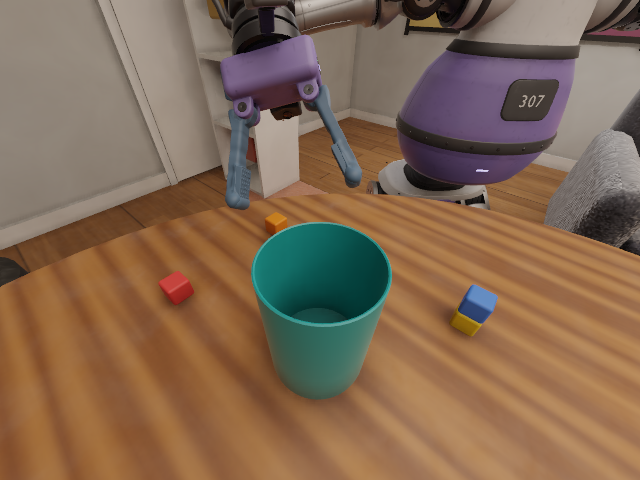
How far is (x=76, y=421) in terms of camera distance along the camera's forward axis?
0.199 meters

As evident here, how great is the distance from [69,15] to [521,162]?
2.000 meters

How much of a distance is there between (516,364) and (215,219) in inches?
16.03

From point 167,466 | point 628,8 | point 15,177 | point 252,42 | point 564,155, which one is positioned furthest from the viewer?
point 564,155

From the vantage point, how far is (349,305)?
24.8 centimetres

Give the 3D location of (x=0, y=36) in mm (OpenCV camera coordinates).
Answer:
(-1372, -874, 1103)

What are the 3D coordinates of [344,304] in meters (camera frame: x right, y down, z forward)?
(0.024, 0.064, 0.253)

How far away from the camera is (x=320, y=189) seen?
1.923 meters

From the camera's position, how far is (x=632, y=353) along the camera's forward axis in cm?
25.2

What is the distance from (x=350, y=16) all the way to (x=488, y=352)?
1.992 feet

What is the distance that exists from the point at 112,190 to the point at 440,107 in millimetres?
1922

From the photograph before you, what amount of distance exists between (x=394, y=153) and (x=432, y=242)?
232.5 centimetres

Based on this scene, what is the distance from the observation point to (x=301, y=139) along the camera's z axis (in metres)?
2.676

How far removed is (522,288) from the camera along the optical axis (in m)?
0.310

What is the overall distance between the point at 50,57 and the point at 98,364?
1783 millimetres

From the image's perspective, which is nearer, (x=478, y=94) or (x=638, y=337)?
(x=638, y=337)

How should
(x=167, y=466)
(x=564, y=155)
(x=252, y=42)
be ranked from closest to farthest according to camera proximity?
(x=167, y=466), (x=252, y=42), (x=564, y=155)

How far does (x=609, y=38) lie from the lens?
70.00 inches

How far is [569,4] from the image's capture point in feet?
1.574

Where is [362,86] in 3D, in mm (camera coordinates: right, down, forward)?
(505, -1823, 3049)

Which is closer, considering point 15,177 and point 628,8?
point 628,8

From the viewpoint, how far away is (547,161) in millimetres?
2312

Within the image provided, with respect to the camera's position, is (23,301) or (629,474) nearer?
(629,474)
